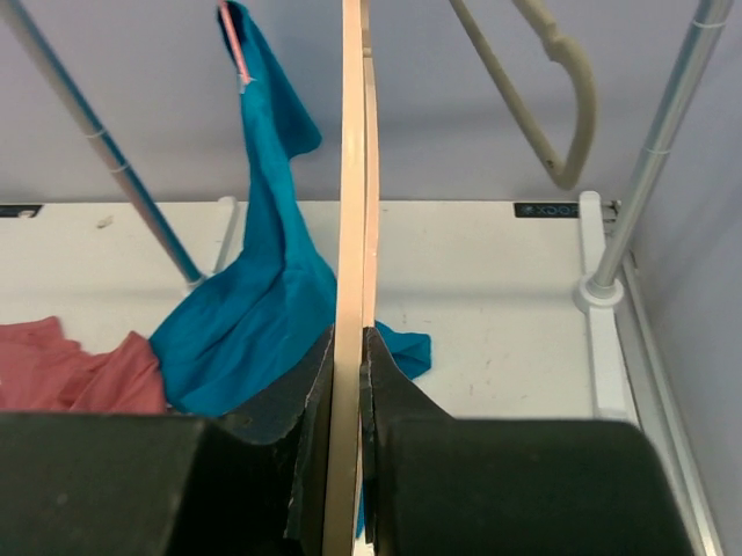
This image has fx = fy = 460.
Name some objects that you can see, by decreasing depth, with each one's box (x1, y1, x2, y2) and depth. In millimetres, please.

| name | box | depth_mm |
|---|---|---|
| teal cloth | [151, 2, 431, 416] | 643 |
| red cloth | [0, 317, 166, 414] | 637 |
| beige plastic hanger | [322, 0, 379, 556] | 132 |

